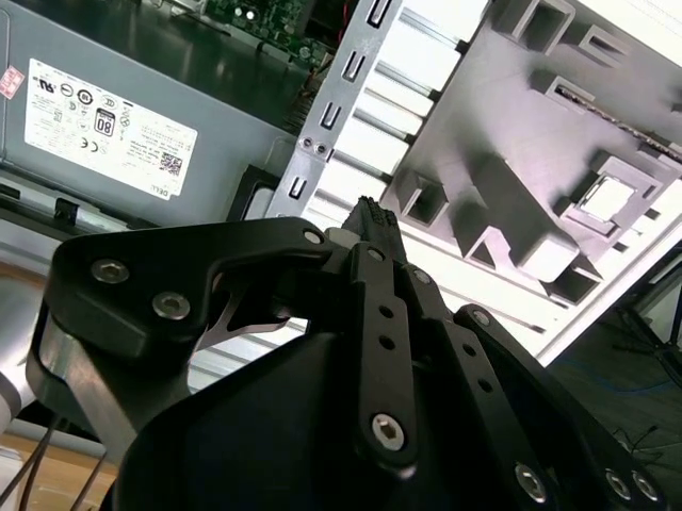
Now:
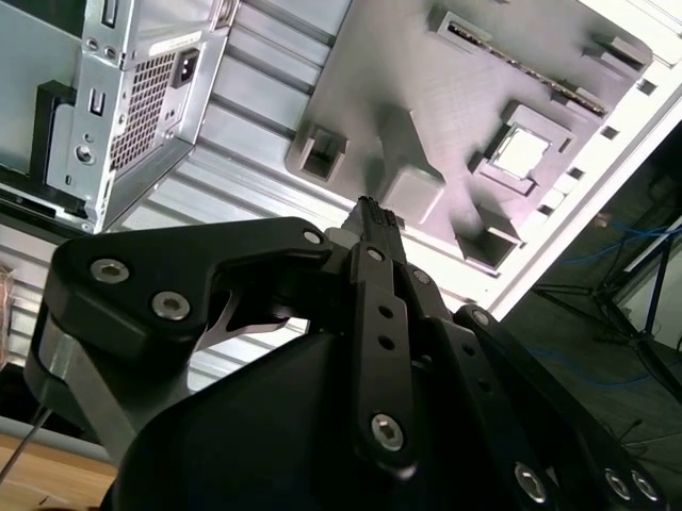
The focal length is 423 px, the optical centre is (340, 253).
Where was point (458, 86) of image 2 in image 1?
[552, 138]
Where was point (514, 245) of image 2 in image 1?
[596, 283]
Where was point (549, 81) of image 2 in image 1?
[642, 136]
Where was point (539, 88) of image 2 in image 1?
[627, 140]
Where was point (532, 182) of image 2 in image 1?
[614, 224]
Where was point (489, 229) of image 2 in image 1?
[575, 269]
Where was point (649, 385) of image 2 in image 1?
[666, 392]
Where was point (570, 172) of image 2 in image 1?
[646, 213]
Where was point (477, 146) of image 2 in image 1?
[563, 190]
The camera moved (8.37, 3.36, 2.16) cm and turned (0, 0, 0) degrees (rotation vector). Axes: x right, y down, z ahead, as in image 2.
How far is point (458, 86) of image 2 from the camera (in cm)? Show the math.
Same point in image 1: (552, 138)
Lens distortion: small
With the camera's turn undone = (552, 138) rotated by (0, 0, 0) degrees = (552, 138)
Disparity in x = 552 - 458 = 94 px
Pixels from centre = 552 - 340 = 212 px
Depth = (focal length * move right - pixels from centre * move ahead) / disparity = (423 * 8.37 - 212 * 2.16) / 94 = (3540.51 - 457.92) / 94 = 3082.59 / 94 = 32.8 cm
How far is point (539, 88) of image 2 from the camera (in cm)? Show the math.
Same point in image 1: (627, 140)
Lens distortion: small
With the camera's turn undone = (627, 140) rotated by (0, 0, 0) degrees = (627, 140)
Disparity in x = 627 - 539 = 88 px
Pixels from centre = 627 - 340 = 287 px
Depth = (focal length * move right - pixels from centre * move ahead) / disparity = (423 * 8.37 - 287 * 2.16) / 88 = (3540.51 - 619.92) / 88 = 2920.59 / 88 = 33.2 cm
